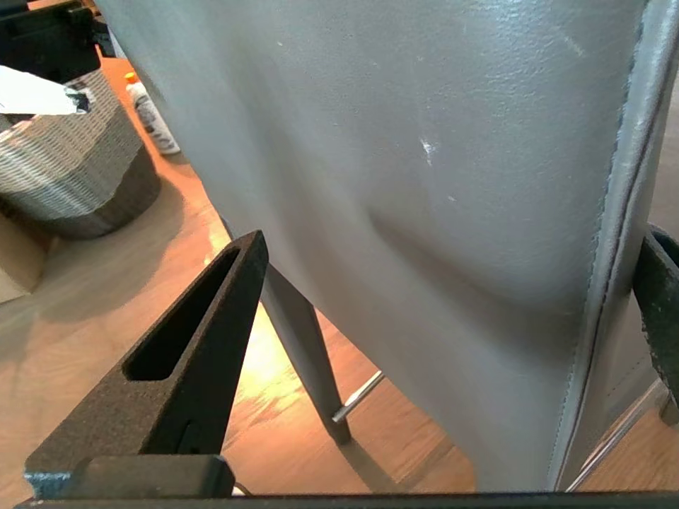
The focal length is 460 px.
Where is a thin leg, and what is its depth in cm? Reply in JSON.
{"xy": [290, 309], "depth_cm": 51.9}
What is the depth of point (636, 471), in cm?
69.1
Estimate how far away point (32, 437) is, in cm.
85.1
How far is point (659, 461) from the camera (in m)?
0.697
